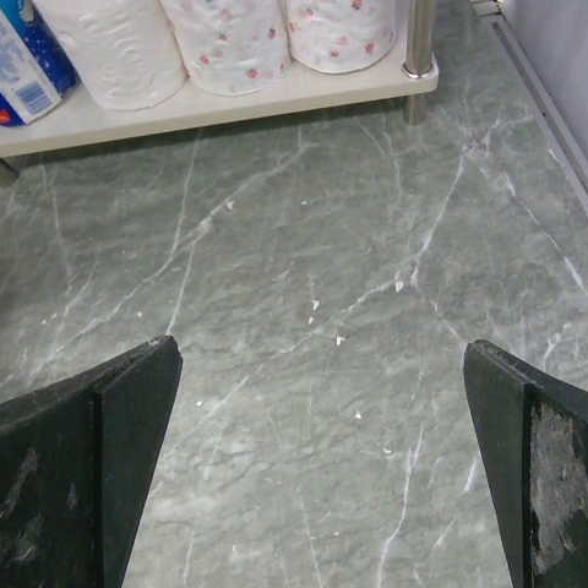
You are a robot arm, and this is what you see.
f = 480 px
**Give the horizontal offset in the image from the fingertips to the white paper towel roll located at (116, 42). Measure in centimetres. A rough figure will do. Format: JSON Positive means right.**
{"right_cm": -19}

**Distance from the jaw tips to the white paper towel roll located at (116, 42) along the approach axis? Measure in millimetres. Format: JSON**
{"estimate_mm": 345}

